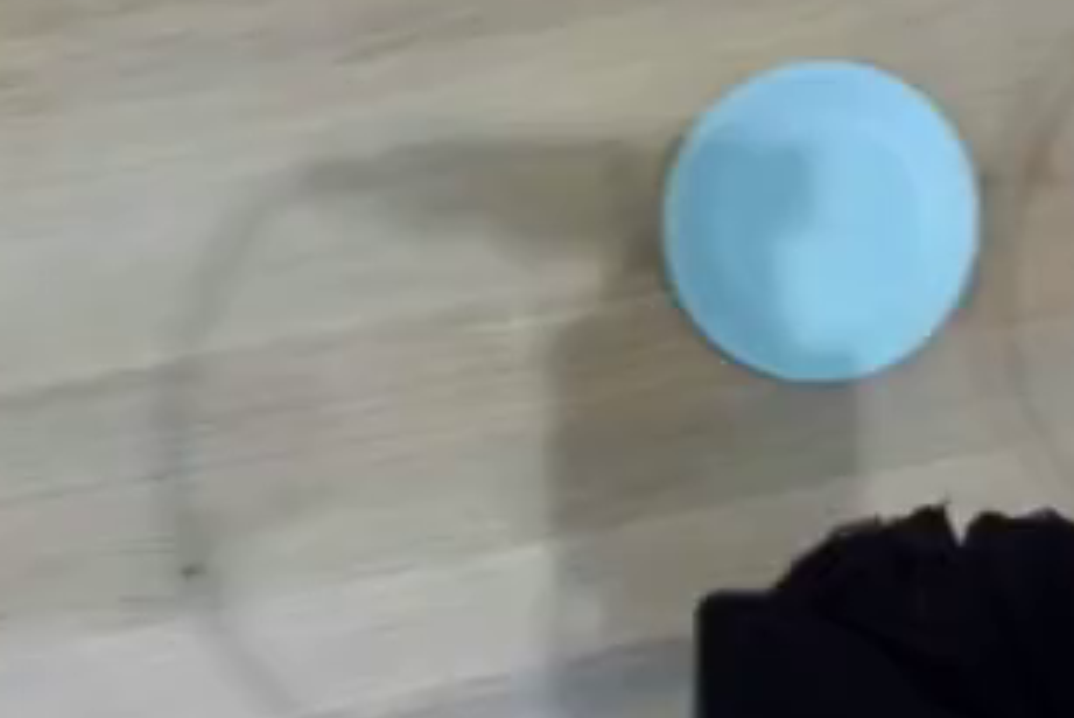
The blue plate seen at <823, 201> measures 0.114 m across.
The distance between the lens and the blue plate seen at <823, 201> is 0.464 m.
